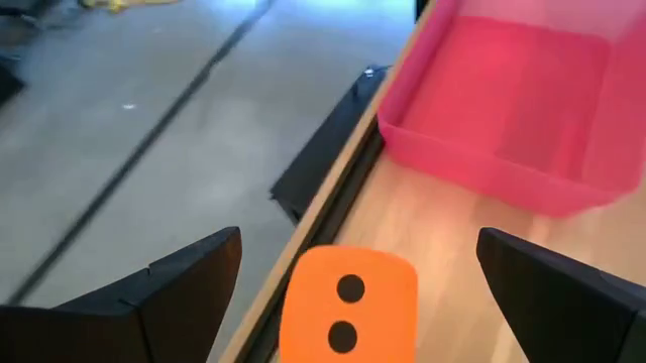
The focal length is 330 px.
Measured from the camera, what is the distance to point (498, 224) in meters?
0.279

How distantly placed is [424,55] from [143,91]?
187.7cm

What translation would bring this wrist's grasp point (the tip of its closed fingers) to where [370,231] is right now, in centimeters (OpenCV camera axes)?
(3.1, 2.2, 18.6)

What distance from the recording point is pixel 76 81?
1966mm

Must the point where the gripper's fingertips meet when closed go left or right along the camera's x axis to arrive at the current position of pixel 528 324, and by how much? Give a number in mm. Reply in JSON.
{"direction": "right", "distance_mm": 42}

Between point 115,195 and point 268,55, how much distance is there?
1.031m

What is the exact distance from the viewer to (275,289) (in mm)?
259

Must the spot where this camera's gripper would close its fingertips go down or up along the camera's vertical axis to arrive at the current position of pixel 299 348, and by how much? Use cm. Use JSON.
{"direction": "down", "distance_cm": 7.9}

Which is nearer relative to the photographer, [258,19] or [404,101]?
[404,101]

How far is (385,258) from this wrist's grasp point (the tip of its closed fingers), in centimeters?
10.4

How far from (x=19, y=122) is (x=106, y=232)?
108.6cm

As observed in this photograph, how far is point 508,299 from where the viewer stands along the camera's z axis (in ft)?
0.300

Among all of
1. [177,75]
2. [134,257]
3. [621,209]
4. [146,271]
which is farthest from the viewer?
[177,75]

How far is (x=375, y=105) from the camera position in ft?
1.104

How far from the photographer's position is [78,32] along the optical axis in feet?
7.301

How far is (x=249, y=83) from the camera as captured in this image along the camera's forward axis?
168.6 cm

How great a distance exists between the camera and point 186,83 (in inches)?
70.11

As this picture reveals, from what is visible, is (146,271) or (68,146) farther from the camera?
(68,146)

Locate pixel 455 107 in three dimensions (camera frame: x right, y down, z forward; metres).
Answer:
(0.137, -0.083, 0.344)

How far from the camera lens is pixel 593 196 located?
0.226 m

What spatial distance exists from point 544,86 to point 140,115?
186.5 centimetres

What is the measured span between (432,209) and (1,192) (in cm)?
218.4

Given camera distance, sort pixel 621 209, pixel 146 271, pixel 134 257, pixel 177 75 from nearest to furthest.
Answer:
1. pixel 146 271
2. pixel 621 209
3. pixel 134 257
4. pixel 177 75

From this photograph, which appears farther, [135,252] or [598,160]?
[135,252]

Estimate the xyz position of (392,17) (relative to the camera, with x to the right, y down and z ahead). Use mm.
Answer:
(352, -896, 1729)

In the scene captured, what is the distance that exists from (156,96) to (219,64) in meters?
0.383

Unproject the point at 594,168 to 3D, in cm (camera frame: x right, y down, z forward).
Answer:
(23.5, -1.5, 28.3)
